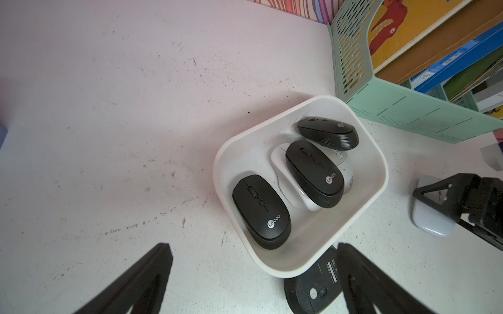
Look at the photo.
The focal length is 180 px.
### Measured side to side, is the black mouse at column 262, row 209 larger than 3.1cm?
yes

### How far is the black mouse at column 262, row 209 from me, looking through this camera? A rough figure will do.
23cm

